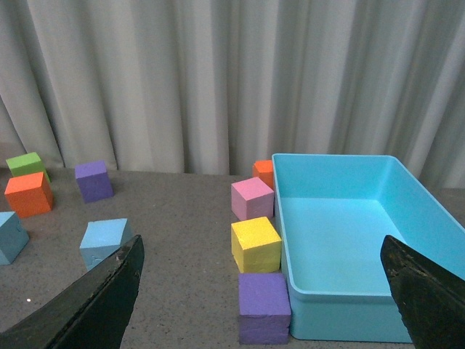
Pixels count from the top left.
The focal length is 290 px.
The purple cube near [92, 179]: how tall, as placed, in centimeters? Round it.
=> I'd say 6 cm.
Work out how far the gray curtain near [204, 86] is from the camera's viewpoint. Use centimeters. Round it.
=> The gray curtain near [204, 86] sits about 61 cm away.
